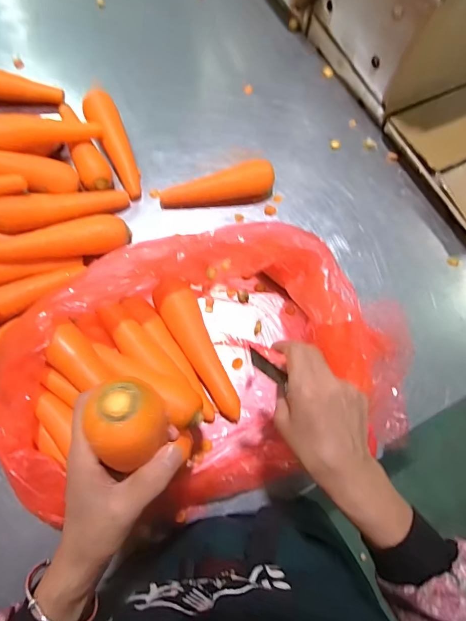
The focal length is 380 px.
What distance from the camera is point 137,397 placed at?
0.775 feet

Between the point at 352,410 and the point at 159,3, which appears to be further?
the point at 159,3

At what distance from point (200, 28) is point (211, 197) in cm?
42.5

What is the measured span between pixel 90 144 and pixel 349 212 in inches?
17.14

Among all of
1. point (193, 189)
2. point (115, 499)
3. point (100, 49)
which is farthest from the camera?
point (100, 49)

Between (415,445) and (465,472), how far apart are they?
0.173m

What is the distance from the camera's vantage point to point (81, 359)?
407 mm

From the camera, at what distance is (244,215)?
63.5cm

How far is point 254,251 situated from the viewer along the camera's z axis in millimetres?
574

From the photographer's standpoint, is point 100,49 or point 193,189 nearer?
point 193,189

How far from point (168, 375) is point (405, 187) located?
1.653 ft

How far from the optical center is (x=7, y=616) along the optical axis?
27.6 cm

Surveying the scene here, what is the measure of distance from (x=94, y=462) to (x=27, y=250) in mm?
381

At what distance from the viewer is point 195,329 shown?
535 mm

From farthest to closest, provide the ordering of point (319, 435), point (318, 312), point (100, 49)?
point (100, 49)
point (318, 312)
point (319, 435)

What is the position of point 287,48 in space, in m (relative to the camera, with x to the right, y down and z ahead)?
(0.099, -0.504, 0.761)

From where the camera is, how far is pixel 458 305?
61.8 centimetres

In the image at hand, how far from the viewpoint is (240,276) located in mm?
590

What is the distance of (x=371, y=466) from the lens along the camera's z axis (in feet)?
1.078

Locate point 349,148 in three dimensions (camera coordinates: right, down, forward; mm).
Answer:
(196, -279, 690)

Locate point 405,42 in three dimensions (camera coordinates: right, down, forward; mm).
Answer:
(243, -384, 587)

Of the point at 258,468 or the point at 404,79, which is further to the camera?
the point at 404,79

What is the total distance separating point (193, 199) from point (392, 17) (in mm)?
374
